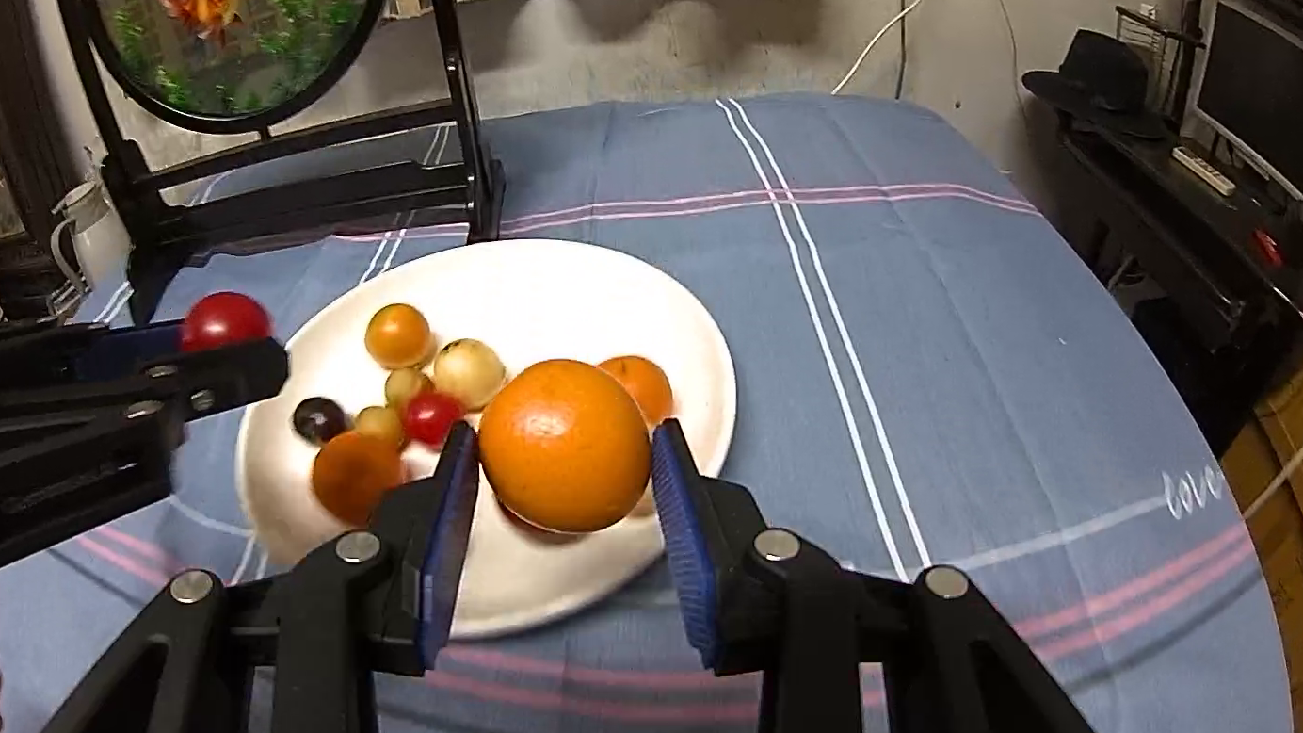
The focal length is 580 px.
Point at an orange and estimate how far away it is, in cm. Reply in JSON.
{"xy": [564, 442], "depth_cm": 11.2}
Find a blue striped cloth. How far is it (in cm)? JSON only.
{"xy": [945, 396], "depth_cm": 24.9}
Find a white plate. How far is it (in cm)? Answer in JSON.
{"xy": [532, 298], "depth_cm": 35.5}
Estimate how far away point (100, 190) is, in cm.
79.6
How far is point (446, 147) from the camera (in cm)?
58.7
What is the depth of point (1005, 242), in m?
0.33
